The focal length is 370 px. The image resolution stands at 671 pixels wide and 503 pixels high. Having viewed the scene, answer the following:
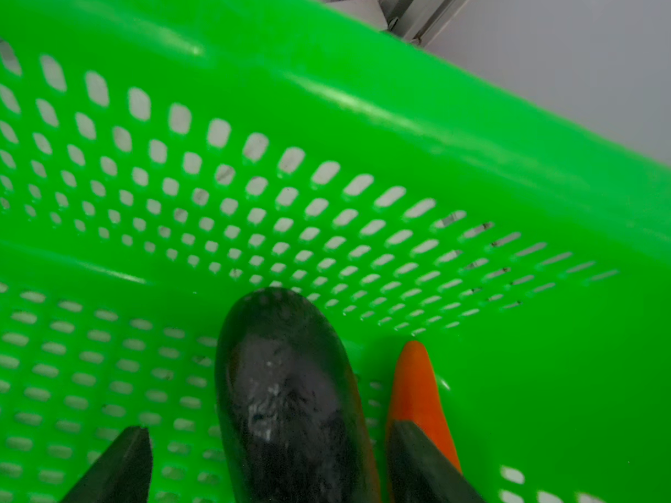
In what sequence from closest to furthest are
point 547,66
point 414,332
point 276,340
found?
point 276,340 < point 414,332 < point 547,66

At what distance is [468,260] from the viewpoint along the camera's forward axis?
10.5 cm

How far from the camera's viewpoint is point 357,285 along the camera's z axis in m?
0.122

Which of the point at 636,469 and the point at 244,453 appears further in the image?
the point at 636,469

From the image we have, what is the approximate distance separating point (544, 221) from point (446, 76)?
3.6 cm

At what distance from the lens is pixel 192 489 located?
120mm

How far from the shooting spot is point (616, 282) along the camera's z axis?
104 mm

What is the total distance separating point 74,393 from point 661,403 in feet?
0.554

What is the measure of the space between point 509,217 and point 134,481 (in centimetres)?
9.9

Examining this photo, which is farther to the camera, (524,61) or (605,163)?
(524,61)

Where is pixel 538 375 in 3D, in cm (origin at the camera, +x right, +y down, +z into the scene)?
(6.4, 3.7, 13.7)

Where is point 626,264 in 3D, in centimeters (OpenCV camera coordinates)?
(6.4, 0.2, 9.8)

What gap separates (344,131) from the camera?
0.070m

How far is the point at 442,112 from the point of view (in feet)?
0.240

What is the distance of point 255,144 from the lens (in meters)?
0.077

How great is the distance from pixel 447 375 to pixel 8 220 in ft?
0.534

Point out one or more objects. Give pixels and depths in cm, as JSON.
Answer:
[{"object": "green basket", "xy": [316, 54], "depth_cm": 6.4}]

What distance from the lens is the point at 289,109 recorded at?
65 mm
